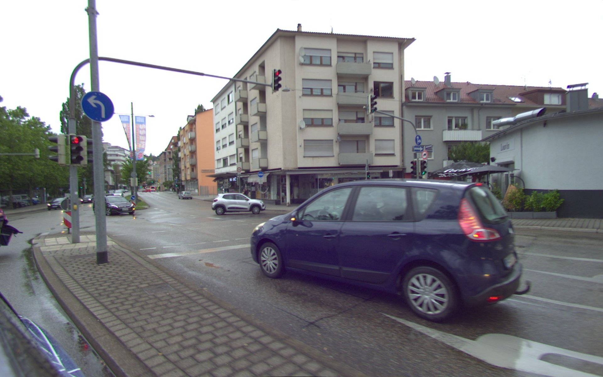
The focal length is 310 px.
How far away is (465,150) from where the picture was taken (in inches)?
1170

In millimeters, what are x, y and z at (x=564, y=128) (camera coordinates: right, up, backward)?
(11183, 2378, -13080)

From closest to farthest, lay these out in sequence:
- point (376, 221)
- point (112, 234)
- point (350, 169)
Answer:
point (376, 221)
point (112, 234)
point (350, 169)

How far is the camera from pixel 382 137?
104ft

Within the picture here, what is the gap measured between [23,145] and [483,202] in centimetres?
5237

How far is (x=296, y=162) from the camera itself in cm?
3046

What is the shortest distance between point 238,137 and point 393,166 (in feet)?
68.1

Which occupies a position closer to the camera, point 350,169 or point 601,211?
point 601,211

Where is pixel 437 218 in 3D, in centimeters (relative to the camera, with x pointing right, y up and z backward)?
(158, -34, -352)

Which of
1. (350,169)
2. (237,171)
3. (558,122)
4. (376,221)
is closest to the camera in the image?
(376,221)

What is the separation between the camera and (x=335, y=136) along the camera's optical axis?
100 feet

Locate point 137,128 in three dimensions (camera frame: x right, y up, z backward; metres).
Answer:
(-18.51, 6.59, -36.40)

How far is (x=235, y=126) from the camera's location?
142 ft

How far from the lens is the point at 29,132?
40863 mm

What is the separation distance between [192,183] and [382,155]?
179 ft

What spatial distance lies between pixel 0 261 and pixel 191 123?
67154mm

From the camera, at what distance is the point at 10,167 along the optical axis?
3498 cm

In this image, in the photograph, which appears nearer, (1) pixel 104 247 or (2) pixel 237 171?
(1) pixel 104 247

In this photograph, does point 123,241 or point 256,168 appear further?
point 256,168

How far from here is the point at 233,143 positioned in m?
44.7

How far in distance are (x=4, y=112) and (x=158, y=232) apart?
41731mm

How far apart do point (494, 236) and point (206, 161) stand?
6998 centimetres

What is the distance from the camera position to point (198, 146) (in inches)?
2698
